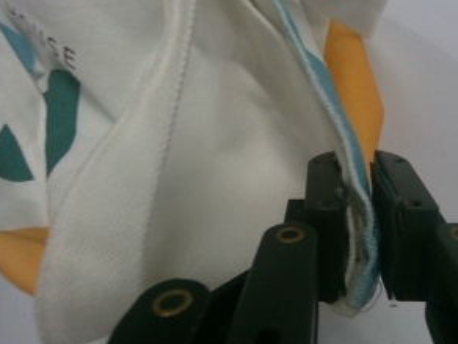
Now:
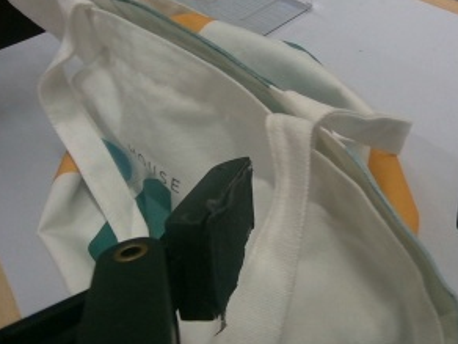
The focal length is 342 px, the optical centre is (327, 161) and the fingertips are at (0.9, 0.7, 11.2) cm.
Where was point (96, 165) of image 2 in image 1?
out of view
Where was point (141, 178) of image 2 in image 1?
[49, 66]
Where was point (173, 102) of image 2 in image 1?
out of view
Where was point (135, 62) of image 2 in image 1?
out of view
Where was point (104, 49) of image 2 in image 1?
out of view
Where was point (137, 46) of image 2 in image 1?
out of view
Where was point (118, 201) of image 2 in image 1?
[16, 95]
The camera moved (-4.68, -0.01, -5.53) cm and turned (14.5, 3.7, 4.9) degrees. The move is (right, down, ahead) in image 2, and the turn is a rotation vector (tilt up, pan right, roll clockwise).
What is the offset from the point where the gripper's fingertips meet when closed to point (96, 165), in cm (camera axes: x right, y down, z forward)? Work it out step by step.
Same point in image 1: out of view, so can't triangulate
Estimated depth: about 25.5 cm
Right of the camera: about -17.4 cm
Down from the camera: about 0.3 cm
From the fingertips = (right, down, depth) - fingertips = (-17.4, 0.3, 25.5) - (0.9, 0.7, 11.2) = (-18.3, -0.4, 14.3) cm
Would closing now pinch that exact spot? no
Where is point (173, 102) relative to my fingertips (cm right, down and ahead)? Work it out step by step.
Same point in image 1: out of view, so can't triangulate
Estimated depth: about 19.7 cm
Right of the camera = (x - centre x) * depth / focal length = (173 - 327) * 19.7 / 342 = -8.9 cm
Down from the camera = (y - centre y) * depth / focal length = (102 - 161) * 19.7 / 342 = -3.4 cm
From the fingertips = (right, down, depth) - fingertips = (-8.9, -3.4, 19.7) - (0.9, 0.7, 11.2) = (-9.8, -4.1, 8.5) cm
Would closing now pinch that exact spot? no
